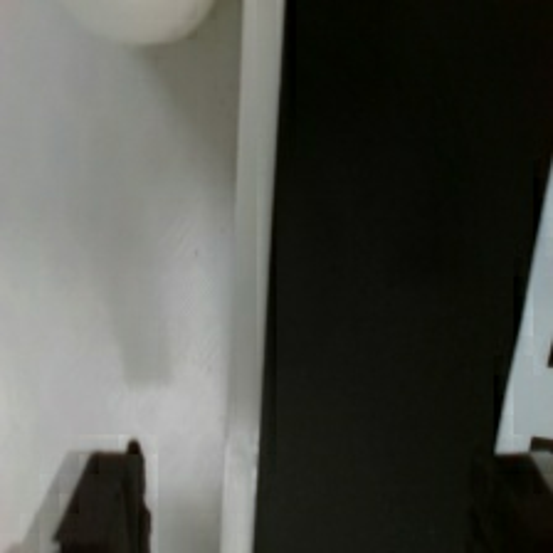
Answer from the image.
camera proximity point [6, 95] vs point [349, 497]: Point [6, 95].
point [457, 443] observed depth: 123 mm.
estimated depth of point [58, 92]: 95 mm.
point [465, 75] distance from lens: 102 mm.
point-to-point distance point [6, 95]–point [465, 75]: 115 mm.
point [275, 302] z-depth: 94 mm.
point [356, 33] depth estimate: 98 mm.
